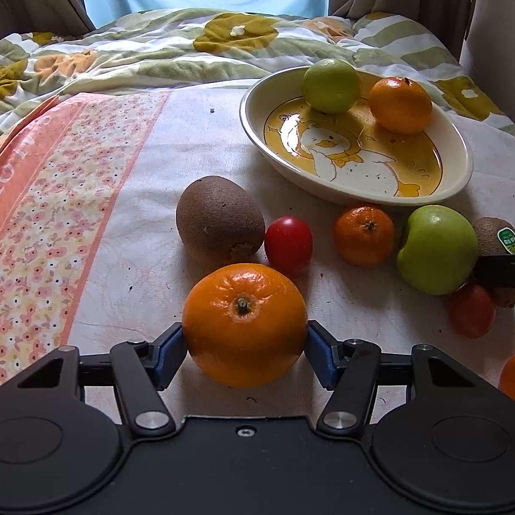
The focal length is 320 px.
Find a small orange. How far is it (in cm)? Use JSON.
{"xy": [363, 232], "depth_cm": 17.5}
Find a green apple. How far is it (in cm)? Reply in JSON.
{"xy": [437, 257], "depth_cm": 15.6}
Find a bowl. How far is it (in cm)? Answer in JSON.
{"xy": [344, 159], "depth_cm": 24.3}
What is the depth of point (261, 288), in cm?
13.1
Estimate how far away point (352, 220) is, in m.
0.178
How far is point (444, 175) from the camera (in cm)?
22.5
